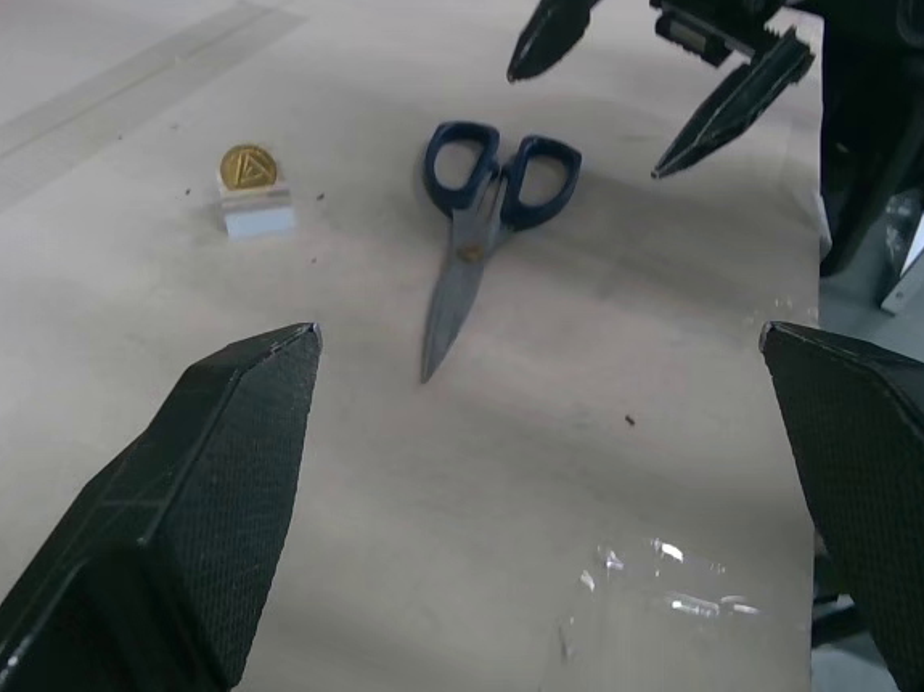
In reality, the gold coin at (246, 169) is 2.3 cm wide.
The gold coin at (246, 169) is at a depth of 27.5 cm.
